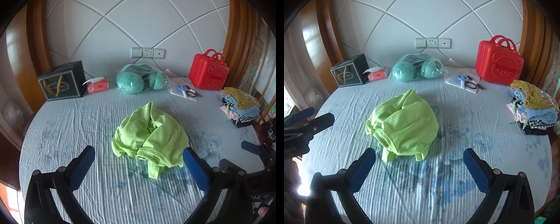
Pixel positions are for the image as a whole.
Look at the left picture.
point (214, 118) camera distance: 18.1 in
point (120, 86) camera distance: 20.1 in
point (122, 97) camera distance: 20.9 in
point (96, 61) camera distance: 26.9 in
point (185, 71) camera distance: 33.1 in
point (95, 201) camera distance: 8.7 in
